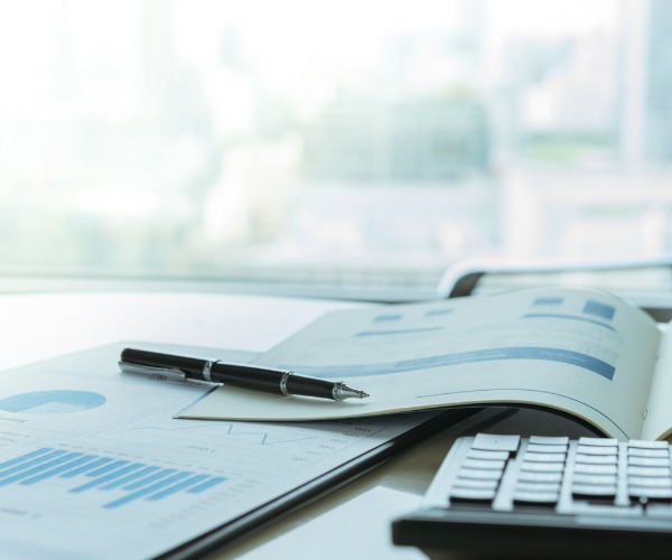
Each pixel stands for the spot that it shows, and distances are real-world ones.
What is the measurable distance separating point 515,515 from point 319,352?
294mm

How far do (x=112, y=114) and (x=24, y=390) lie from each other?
8.44 metres

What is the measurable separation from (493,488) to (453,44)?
323 inches

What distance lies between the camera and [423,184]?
9492 mm

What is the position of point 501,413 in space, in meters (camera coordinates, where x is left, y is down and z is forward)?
(-0.09, 0.07, 0.45)

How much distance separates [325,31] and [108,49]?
2.40 m

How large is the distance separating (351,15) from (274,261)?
2757 mm

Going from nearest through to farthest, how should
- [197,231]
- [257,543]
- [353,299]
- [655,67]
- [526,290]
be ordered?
[257,543] → [526,290] → [353,299] → [655,67] → [197,231]

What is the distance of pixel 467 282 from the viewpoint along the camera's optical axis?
2.66 ft

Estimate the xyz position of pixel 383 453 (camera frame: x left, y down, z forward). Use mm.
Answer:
(-22, 78, 387)

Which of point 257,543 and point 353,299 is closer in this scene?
point 257,543

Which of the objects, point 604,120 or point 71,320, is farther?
point 604,120

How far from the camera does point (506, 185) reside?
9.40 meters

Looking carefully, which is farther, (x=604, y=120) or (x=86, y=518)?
(x=604, y=120)

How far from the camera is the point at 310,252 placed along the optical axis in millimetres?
9797

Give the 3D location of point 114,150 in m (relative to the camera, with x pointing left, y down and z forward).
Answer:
(2.40, -1.40, 9.29)

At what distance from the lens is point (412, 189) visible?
9359 millimetres

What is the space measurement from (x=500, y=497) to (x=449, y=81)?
9010mm

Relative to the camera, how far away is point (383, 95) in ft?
31.1

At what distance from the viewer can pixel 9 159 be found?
708 centimetres

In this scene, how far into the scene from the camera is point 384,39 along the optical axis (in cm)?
859

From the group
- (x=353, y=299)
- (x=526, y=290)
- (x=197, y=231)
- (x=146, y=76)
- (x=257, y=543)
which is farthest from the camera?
(x=197, y=231)

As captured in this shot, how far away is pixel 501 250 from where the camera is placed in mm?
9328
